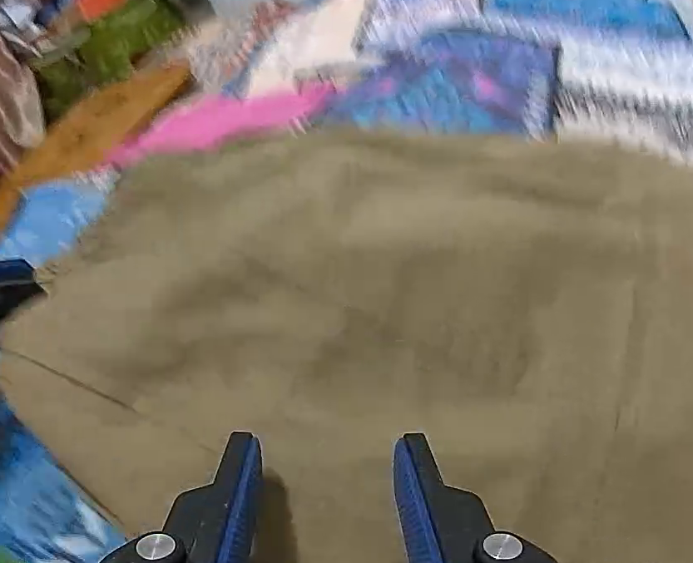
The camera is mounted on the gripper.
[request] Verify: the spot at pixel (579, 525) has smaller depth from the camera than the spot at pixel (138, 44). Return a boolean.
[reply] True
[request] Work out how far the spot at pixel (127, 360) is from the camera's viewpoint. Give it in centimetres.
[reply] 17.2cm
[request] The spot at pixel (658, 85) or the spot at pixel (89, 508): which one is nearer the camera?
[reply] The spot at pixel (89, 508)
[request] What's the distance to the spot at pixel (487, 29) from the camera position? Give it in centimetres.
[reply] 43.8cm
